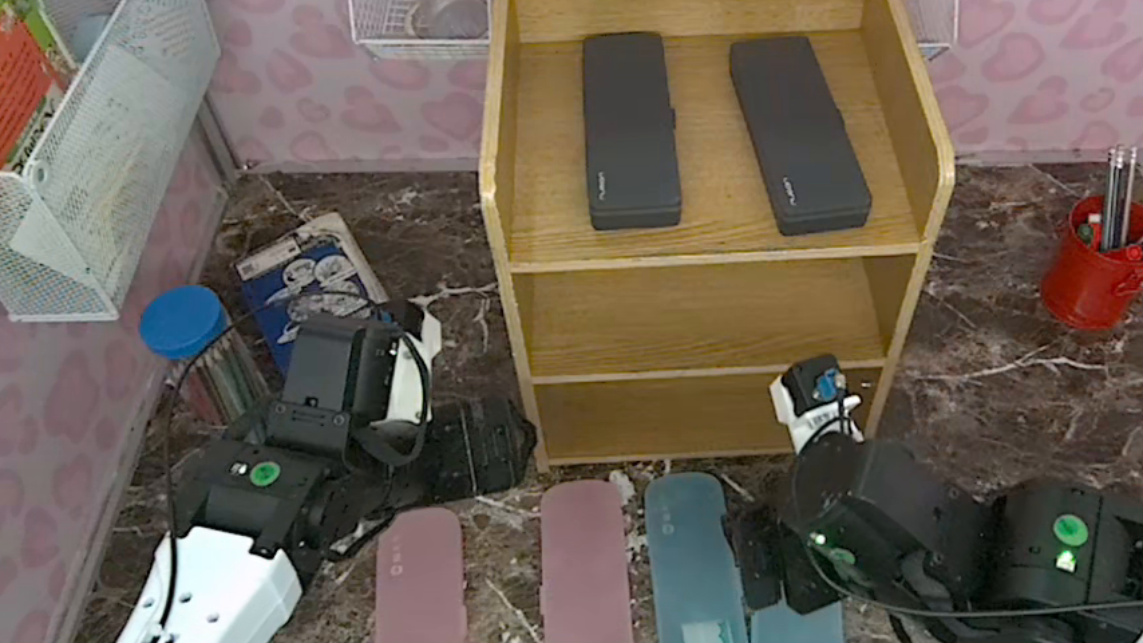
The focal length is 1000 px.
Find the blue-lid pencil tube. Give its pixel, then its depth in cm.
(214, 378), 87.5 cm
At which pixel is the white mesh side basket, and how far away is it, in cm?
(60, 233), 73.6 cm
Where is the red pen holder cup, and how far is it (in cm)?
(1099, 265), 102.7 cm
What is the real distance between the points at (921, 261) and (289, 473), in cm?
46.2
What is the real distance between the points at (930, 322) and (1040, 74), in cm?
33.7
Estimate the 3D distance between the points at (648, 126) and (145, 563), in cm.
61.6
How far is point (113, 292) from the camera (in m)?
0.828
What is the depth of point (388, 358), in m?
0.624
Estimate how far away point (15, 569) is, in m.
0.885
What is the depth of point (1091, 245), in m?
1.038
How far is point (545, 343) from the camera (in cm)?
86.4
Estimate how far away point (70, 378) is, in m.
0.969
